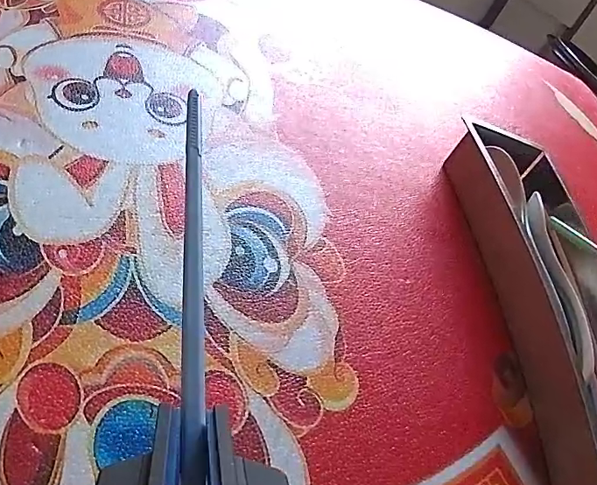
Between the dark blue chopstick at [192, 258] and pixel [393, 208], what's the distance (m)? 0.196 meters.
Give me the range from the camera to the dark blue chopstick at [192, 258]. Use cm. 15.1 centimeters.
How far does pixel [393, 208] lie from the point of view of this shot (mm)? 324 millimeters.
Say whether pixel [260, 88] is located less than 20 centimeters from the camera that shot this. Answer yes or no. No.
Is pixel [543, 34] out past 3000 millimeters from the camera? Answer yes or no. No.
